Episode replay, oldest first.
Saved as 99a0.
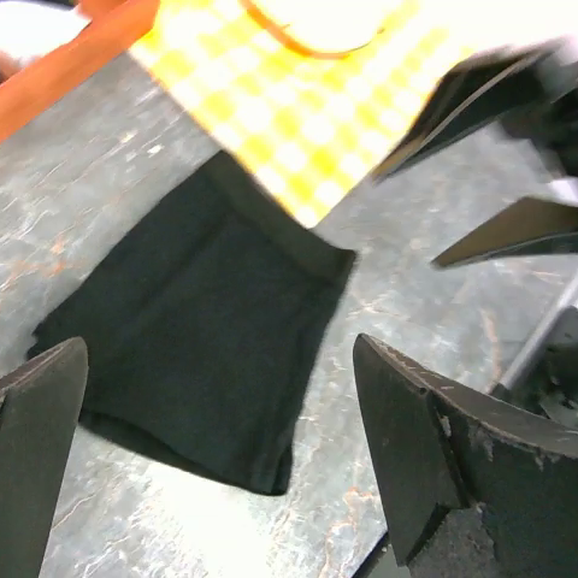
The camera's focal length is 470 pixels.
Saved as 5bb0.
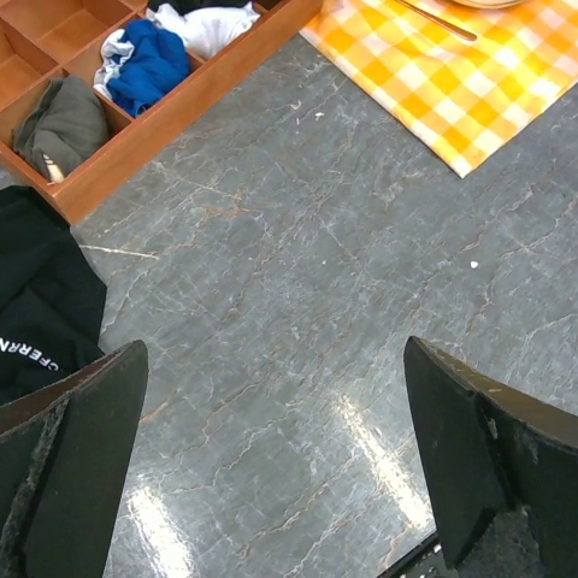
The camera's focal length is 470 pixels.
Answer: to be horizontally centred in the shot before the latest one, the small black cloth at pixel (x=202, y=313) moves right.
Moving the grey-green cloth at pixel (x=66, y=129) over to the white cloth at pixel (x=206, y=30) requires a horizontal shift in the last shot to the right.
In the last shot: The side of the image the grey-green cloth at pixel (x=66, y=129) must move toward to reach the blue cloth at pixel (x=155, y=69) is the right.
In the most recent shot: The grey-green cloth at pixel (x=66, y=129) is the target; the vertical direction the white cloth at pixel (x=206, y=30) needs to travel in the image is down.
